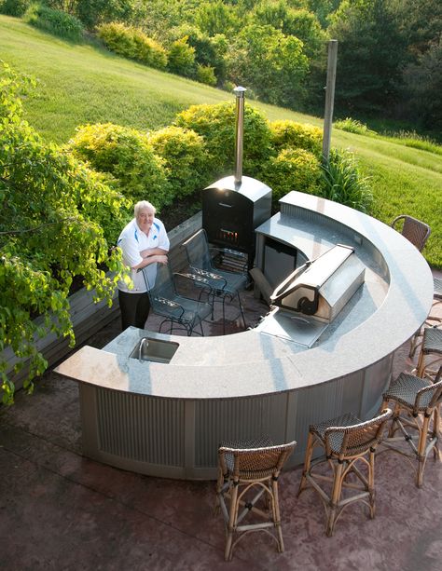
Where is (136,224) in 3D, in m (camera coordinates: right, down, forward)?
(-0.94, -0.68, 7.62)

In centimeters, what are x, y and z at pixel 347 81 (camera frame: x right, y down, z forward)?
(676, -1093, 3678)

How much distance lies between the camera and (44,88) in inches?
575

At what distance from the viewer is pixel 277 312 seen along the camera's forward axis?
7008mm

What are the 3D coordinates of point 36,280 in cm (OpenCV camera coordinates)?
(-116, -3, 434)

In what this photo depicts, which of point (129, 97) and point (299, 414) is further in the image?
point (129, 97)

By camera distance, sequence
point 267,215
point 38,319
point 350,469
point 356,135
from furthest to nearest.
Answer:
point 356,135, point 267,215, point 38,319, point 350,469

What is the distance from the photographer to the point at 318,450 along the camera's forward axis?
6633 millimetres

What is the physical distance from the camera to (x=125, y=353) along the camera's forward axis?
6.39m

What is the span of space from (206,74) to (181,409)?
22.0 m

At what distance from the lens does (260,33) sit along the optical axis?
35.3 m

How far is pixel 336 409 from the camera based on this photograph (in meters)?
6.46

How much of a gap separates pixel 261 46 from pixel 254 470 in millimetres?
31449

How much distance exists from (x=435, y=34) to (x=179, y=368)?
35.0 meters

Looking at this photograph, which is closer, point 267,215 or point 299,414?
point 299,414

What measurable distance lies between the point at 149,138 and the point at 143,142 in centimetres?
80

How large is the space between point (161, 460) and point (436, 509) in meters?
2.46

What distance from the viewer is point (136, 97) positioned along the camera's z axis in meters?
15.3

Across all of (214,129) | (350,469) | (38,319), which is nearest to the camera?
(350,469)

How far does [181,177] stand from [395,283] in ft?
14.5

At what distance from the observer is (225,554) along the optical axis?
548 cm

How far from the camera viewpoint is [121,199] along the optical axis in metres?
5.96

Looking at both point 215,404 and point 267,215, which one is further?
point 267,215
